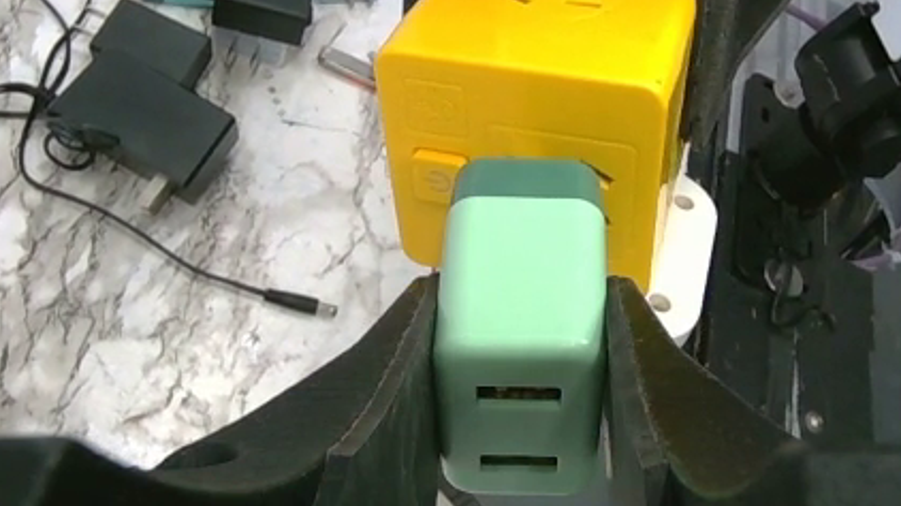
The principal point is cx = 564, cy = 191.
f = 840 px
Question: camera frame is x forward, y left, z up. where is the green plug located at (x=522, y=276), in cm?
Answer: 12.8, 0.6, -1.3

